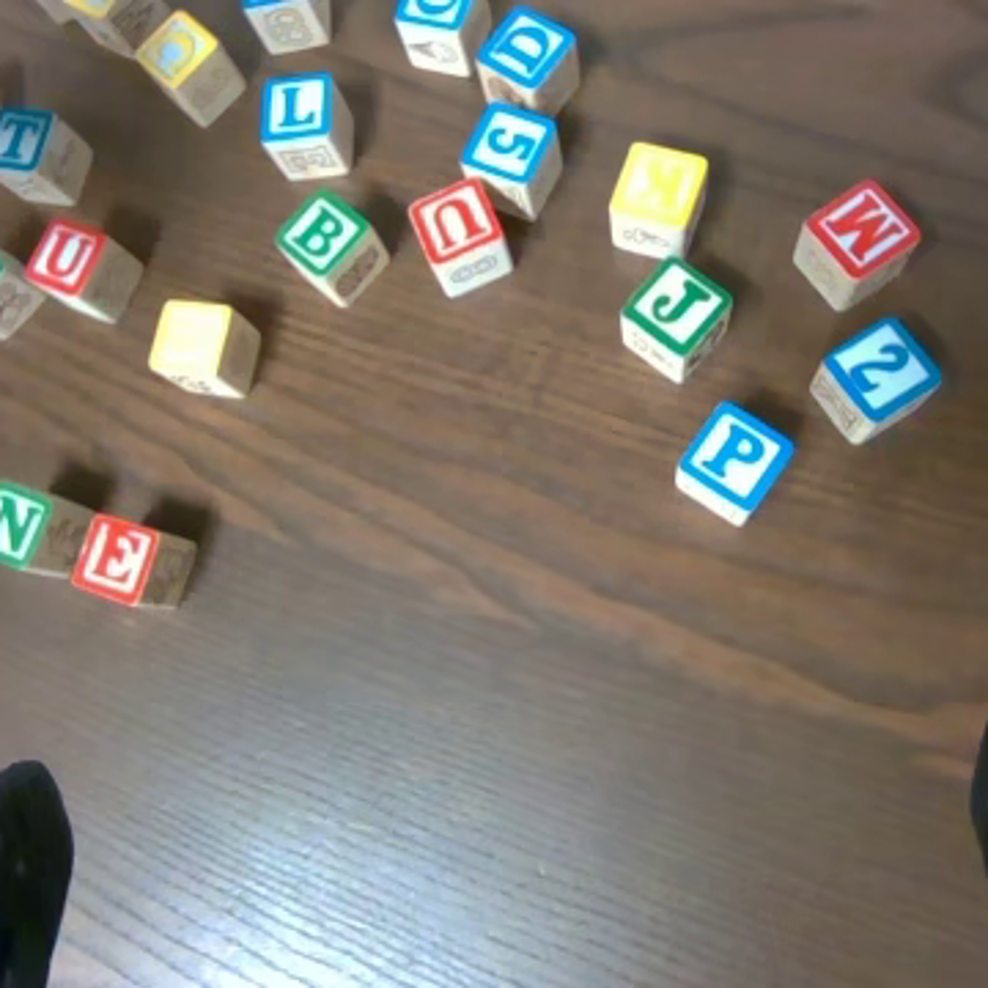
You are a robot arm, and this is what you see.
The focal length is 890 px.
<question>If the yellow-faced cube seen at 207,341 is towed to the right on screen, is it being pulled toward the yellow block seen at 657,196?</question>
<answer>yes</answer>
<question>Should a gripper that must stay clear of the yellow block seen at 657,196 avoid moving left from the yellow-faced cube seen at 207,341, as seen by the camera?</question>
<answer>no</answer>
